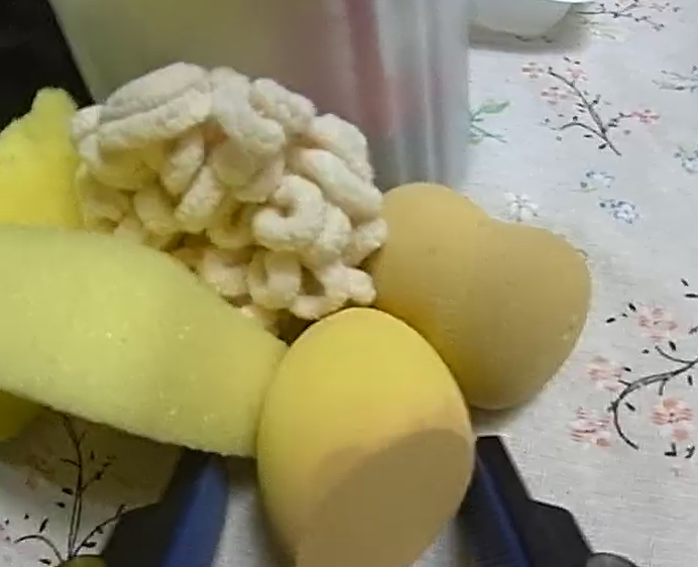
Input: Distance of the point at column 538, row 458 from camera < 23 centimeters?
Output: yes
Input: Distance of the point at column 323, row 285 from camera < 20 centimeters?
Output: yes
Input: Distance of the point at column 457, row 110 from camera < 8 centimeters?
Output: no
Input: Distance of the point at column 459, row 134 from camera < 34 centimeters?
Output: yes
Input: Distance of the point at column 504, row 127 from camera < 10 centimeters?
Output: no
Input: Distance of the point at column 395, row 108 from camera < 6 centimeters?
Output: no
